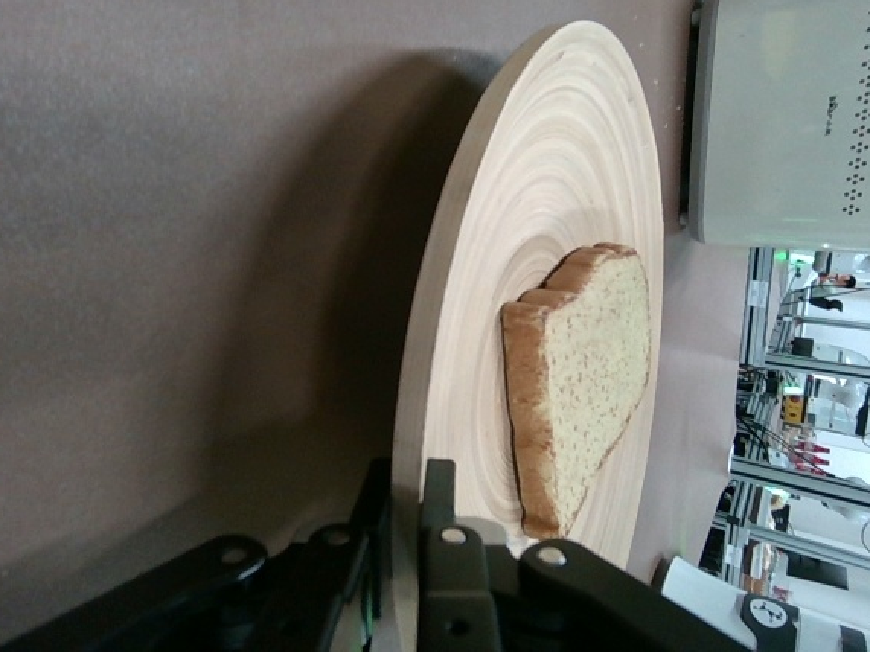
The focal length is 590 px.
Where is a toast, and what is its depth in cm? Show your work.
Location: (581, 378)
Edge pixels: (571, 252), (585, 496)
Size in pixels = √((585 - 571)² + (496 - 252)²) = 244 px
True size ≈ 11.8 cm
Distance from the camera = focal length · true size / size in pixels = 590 · 11.8 / 244 = 28.5 cm
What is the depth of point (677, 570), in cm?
73.2
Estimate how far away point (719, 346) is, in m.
0.954
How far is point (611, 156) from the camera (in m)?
0.294
